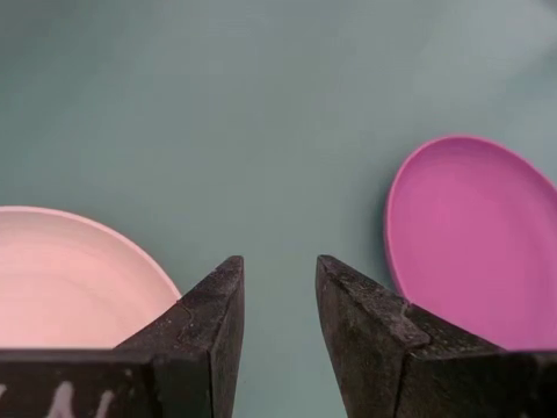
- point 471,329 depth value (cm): 28
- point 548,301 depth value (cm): 31
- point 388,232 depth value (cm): 27
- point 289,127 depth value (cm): 29
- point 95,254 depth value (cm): 20
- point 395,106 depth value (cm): 34
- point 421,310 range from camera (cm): 7
